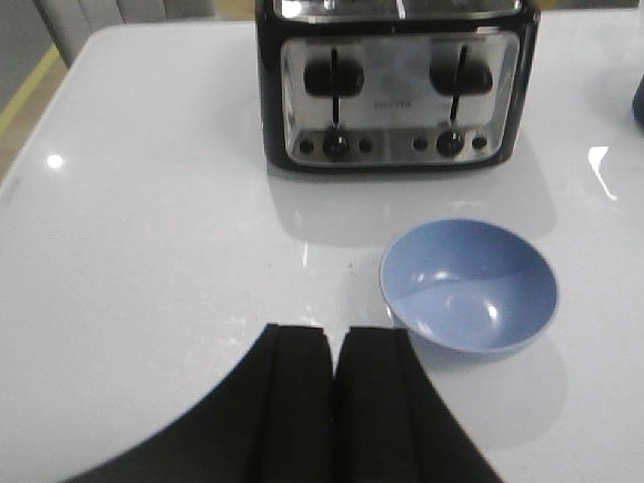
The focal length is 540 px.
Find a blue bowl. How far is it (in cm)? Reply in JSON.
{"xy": [465, 283], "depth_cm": 47.1}
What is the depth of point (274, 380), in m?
0.09
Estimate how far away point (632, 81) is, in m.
0.70
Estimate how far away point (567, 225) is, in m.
0.53
